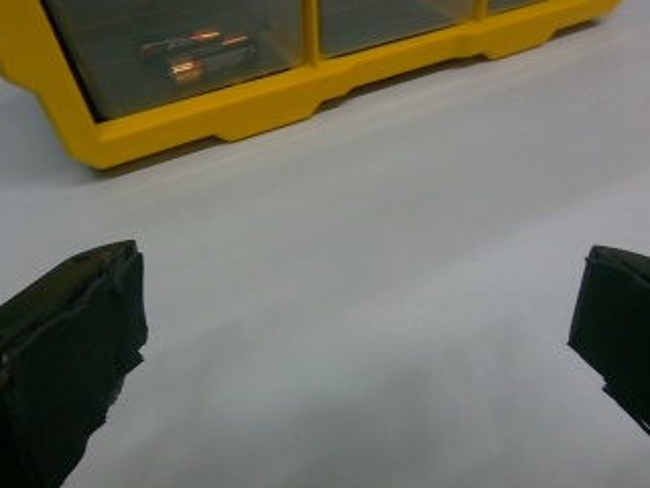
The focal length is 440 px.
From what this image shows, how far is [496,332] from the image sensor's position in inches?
6.15

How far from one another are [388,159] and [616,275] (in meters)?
0.158

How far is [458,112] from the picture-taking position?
25.7 centimetres

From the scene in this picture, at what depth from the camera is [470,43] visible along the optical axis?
0.283 meters

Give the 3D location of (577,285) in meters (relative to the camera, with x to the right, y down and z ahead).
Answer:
(0.097, 0.016, 0.169)

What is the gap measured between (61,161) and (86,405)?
8.10 inches

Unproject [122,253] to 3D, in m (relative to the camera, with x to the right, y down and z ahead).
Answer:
(-0.038, 0.002, 0.082)

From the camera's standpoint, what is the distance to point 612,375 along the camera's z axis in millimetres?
81

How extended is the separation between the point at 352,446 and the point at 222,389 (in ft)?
0.148

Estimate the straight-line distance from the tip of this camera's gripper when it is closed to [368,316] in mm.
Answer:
52

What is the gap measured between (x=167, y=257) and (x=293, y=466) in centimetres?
9.9

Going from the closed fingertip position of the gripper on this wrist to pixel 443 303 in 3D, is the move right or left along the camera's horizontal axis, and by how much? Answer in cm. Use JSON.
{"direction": "right", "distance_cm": 3.7}

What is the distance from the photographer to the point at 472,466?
12.6 centimetres

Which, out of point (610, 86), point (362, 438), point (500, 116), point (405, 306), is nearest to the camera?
point (362, 438)

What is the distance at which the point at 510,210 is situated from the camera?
0.199 metres

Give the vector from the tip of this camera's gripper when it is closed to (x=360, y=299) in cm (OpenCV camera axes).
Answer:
(0.6, 1.3, 5.3)

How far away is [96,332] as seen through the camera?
0.234ft

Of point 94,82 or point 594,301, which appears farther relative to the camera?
point 94,82

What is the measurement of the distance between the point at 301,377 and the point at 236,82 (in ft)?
0.536

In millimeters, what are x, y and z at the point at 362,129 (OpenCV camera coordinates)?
(21, -64, 247)

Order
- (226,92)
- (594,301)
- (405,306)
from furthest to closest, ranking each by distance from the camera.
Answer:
(226,92)
(405,306)
(594,301)

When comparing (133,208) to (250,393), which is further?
(133,208)

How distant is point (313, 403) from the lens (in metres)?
0.139

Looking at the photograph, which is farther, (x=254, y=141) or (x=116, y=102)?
(x=254, y=141)

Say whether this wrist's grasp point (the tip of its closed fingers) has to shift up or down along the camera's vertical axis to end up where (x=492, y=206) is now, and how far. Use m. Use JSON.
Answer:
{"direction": "up", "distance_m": 0.025}

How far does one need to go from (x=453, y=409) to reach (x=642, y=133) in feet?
0.656

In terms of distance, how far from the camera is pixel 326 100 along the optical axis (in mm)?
270
